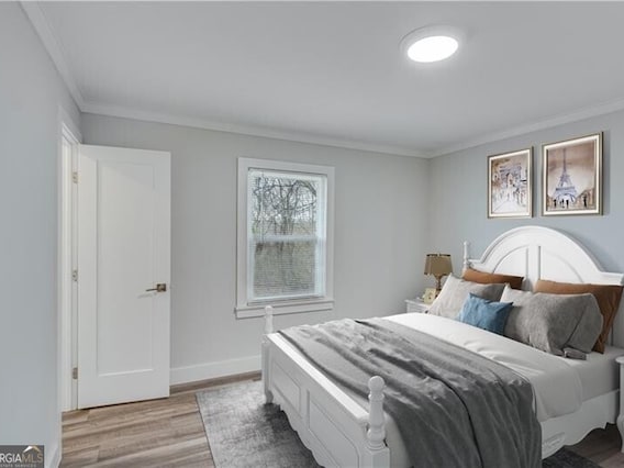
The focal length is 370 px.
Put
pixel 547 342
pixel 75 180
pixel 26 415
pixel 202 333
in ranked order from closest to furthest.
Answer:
pixel 26 415
pixel 547 342
pixel 75 180
pixel 202 333

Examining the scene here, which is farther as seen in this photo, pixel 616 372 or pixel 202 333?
pixel 202 333

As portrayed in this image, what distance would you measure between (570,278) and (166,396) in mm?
3565

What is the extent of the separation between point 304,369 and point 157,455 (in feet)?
3.68

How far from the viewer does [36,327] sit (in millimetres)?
1902

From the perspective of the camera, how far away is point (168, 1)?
171cm

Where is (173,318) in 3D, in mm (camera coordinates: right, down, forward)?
(-1281, 777, 3449)

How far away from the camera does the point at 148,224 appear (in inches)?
125

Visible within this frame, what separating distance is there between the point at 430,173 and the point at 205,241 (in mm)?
2915

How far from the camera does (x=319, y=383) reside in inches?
80.1

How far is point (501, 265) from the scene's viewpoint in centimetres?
357

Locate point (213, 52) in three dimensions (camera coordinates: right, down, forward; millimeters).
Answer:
(-572, -1062, 2167)

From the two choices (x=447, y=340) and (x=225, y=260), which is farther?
(x=225, y=260)

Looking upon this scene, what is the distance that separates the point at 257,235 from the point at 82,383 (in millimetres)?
1903

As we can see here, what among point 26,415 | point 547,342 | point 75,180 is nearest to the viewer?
point 26,415

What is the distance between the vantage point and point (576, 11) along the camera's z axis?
1.66m

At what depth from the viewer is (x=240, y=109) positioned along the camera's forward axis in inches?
125

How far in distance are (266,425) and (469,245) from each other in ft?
9.20

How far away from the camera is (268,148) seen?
3.82 meters

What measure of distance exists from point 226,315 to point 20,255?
216cm

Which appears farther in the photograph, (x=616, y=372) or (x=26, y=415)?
(x=616, y=372)

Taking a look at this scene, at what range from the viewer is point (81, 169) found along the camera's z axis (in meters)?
2.96

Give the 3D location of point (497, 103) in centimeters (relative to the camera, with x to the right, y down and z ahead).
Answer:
(150, -105, 290)
